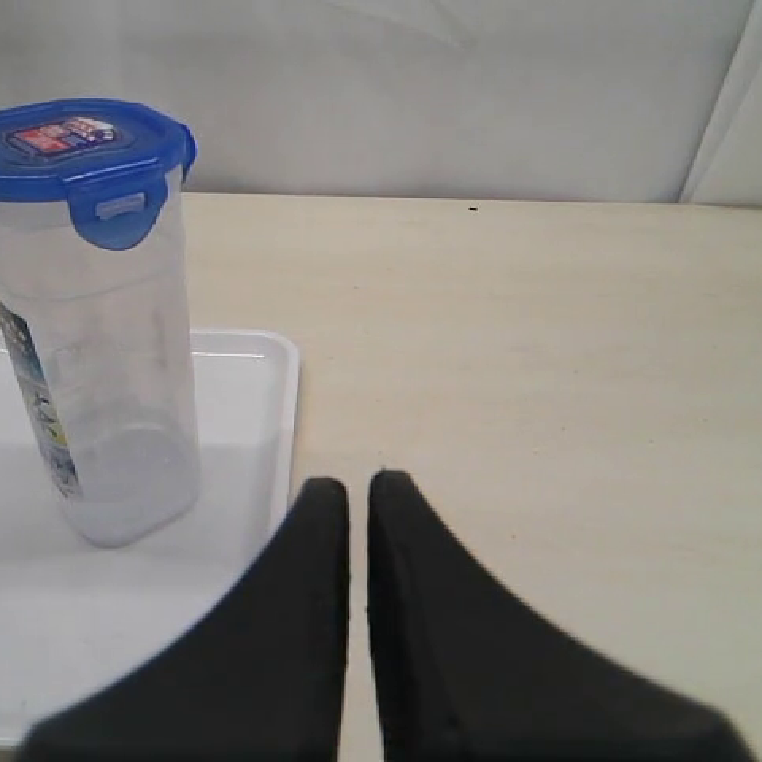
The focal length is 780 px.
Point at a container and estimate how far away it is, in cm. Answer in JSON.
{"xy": [62, 189], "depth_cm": 23.7}
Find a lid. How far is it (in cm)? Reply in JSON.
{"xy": [97, 154], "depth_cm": 25.4}
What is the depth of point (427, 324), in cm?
52.6
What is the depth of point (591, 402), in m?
0.459
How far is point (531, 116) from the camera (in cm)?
64.4
